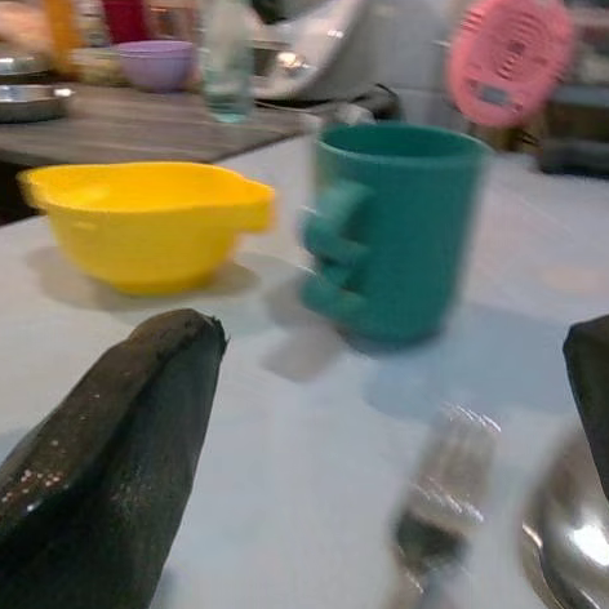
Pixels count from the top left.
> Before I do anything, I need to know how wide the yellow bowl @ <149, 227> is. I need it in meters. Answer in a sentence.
For the yellow bowl @ <149, 227>, the width is 0.106 m.
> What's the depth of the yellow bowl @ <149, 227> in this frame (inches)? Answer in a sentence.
Along the camera's viewing axis, the yellow bowl @ <149, 227> is 10.0 in out.
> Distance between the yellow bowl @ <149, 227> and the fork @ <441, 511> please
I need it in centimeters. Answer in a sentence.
A straight line from the yellow bowl @ <149, 227> to the fork @ <441, 511> would be 18.5 cm long.
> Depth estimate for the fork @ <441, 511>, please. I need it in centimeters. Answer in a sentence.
The fork @ <441, 511> lies at roughly 16.6 cm from the camera.
